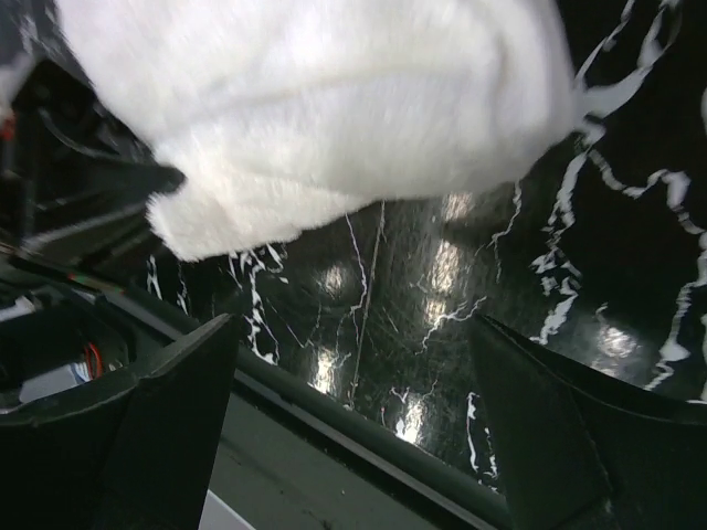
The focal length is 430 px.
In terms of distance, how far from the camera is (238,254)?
278 millimetres

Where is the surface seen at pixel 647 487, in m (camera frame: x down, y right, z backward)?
(0.031, 0.041, -0.060)

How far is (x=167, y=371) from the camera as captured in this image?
0.095m

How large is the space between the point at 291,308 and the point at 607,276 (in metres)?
0.169

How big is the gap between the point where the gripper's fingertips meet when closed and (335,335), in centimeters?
10.0

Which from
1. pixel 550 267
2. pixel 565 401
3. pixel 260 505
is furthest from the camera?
pixel 260 505

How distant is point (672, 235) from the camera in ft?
0.474

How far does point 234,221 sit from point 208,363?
96 mm

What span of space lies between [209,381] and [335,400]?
0.494ft

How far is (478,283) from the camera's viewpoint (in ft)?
0.620

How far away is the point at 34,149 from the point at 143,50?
0.084 m

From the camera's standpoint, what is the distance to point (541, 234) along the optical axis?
169 millimetres

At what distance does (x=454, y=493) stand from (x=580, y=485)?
0.569 ft

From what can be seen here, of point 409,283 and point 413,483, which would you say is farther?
point 413,483

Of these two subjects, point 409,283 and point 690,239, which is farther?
point 409,283

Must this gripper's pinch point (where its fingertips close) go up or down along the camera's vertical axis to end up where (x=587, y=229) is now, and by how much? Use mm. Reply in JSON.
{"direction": "up", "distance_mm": 34}

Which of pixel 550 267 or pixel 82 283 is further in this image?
pixel 82 283

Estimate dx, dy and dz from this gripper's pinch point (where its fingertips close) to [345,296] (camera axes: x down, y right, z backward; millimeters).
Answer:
(-5, -5, -86)

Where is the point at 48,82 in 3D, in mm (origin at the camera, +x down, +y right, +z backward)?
(-120, -198, -273)

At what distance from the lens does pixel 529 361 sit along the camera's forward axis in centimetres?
10.1

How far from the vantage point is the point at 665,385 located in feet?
0.516

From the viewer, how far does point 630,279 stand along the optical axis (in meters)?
0.155

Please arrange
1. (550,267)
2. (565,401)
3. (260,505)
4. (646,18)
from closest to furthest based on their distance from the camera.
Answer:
1. (565,401)
2. (646,18)
3. (550,267)
4. (260,505)

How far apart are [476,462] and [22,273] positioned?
0.246 metres

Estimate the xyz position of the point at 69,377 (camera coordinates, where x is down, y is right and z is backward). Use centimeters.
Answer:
(12.5, -33.7, -49.9)

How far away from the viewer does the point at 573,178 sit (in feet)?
0.515

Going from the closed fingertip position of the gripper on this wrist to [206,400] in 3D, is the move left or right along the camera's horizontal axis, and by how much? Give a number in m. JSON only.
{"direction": "left", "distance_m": 0.040}
